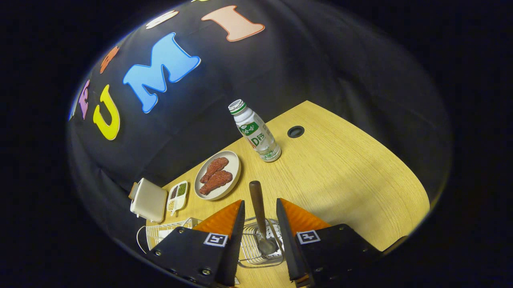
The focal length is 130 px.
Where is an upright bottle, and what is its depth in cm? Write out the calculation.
Location: (256, 132)
Edges: (245, 138), (265, 122)
Span in the image = sqrt((265 - 245)**2 + (138 - 122)**2) = 26 px
Physical span ~ 5.9 cm
Depth = focal length * physical span / span in the image = 130 * 5.9 / 26 = 29.5 cm
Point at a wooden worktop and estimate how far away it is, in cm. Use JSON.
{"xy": [340, 175], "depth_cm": 22.5}
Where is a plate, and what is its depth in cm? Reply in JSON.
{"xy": [232, 164], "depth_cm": 42.6}
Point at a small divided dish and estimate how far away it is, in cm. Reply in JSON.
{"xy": [177, 195], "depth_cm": 43.8}
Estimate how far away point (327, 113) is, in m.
0.38
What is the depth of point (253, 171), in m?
0.36
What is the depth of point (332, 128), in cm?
32.2
